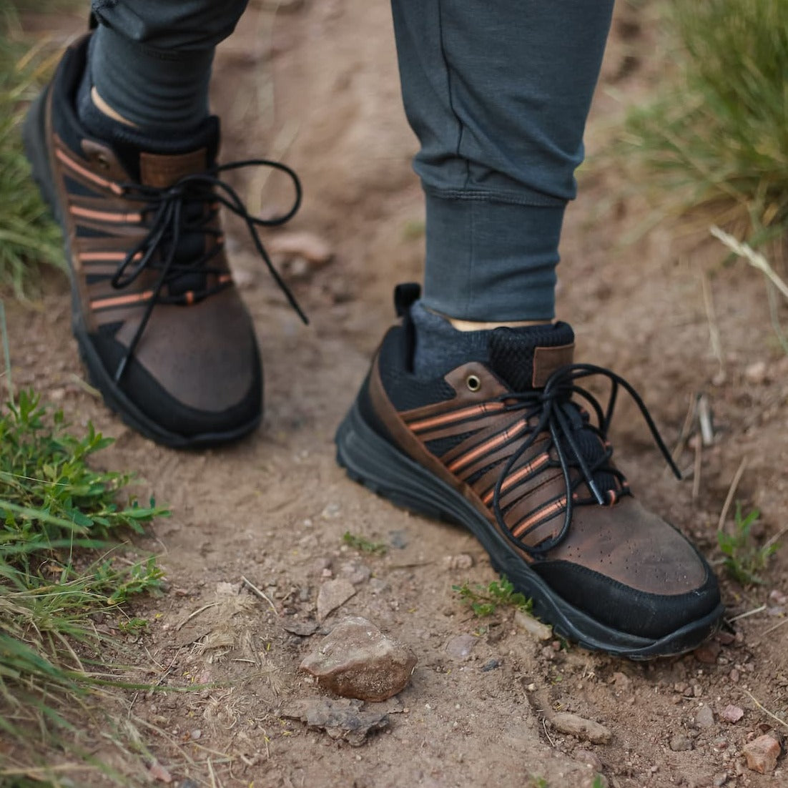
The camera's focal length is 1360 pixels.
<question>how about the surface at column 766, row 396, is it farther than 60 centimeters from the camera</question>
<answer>Yes.</answer>
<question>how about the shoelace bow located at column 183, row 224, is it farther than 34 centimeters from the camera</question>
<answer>Yes.</answer>
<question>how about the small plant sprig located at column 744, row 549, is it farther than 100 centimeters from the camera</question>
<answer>No.</answer>
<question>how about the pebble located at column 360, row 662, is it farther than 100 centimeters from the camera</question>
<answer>No.</answer>
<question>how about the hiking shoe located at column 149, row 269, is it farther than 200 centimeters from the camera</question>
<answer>No.</answer>
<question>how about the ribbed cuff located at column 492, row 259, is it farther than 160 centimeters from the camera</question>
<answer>No.</answer>
